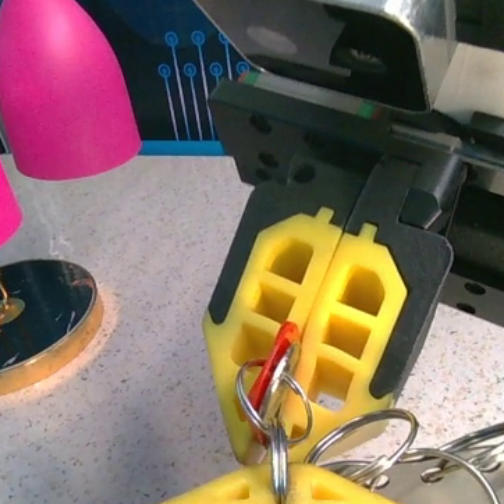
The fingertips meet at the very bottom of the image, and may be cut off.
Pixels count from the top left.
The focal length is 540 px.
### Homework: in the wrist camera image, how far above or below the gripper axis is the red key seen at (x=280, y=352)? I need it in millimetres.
up by 6 millimeters

